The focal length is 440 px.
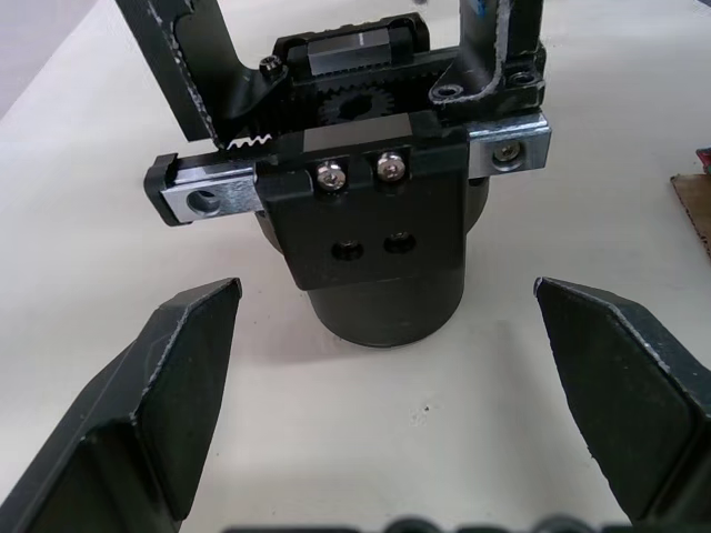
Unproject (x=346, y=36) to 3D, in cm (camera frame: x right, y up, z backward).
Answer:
(-0.2, 5.2, -9.8)

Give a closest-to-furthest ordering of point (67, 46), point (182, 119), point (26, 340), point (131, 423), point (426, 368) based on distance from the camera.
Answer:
1. point (131, 423)
2. point (182, 119)
3. point (426, 368)
4. point (26, 340)
5. point (67, 46)

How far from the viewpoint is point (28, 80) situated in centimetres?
31.2

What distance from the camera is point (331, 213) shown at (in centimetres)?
7.4

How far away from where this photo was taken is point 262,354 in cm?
12.8

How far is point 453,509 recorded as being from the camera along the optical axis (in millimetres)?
94

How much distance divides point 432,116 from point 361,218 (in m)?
0.02

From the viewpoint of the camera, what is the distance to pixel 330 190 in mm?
72

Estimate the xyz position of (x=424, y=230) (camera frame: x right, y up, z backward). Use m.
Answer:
(0.012, 0.006, -0.077)

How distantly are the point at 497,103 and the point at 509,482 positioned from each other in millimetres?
79

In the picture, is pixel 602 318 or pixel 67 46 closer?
pixel 602 318

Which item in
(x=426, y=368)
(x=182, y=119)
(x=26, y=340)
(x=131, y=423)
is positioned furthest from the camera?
(x=26, y=340)

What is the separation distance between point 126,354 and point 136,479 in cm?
1.8

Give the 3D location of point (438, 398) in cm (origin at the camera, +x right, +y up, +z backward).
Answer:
(2.1, -3.4, -11.1)

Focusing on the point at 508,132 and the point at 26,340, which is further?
the point at 26,340

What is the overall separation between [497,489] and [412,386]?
0.03m

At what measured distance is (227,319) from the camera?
9.6 centimetres

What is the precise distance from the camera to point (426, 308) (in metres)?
0.11

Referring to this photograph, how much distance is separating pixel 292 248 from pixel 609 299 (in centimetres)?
5.7

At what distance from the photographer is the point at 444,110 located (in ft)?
0.25

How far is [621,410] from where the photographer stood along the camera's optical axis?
0.07 meters

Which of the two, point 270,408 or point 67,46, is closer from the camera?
point 270,408

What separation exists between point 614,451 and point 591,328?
0.068 ft
